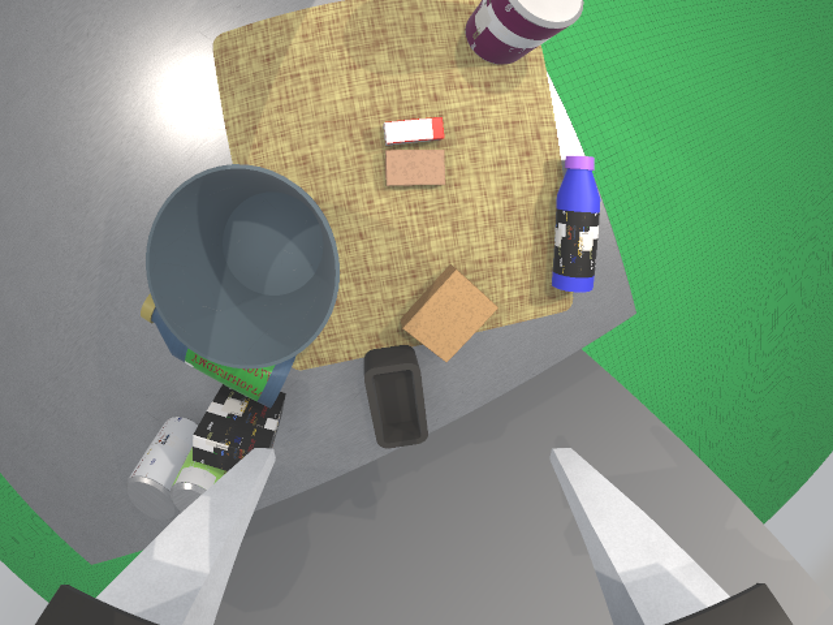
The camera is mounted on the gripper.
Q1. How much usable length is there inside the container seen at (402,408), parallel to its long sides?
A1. Approximately 9 centimeters.

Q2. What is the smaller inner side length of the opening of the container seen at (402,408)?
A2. Approximately 4 centimeters.

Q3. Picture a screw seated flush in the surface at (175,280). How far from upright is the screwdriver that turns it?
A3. Approximately 81 deg.

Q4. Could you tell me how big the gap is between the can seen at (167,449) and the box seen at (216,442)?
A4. Approximately 6 centimeters.

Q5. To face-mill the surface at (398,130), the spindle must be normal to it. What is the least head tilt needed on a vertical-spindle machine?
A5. Approximately 0 deg.

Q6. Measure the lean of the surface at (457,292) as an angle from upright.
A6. Approximately 90 deg.

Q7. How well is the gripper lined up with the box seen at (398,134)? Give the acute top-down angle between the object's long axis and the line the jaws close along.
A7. Approximately 6 deg.

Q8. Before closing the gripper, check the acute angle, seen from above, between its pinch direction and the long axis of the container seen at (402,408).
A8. Approximately 84 deg.

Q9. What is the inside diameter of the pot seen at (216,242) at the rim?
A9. Approximately 14 centimeters.

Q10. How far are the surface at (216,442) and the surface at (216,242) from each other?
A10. Approximately 19 centimeters.

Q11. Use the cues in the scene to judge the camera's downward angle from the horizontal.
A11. Approximately 69 deg.

